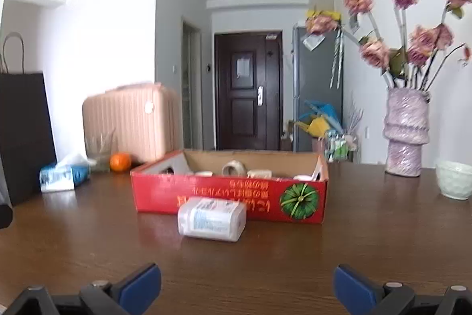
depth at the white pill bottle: 38.8 centimeters
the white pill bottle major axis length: 9.5 centimeters
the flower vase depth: 69.1 centimeters
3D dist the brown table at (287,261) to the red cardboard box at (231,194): 15.2 centimeters
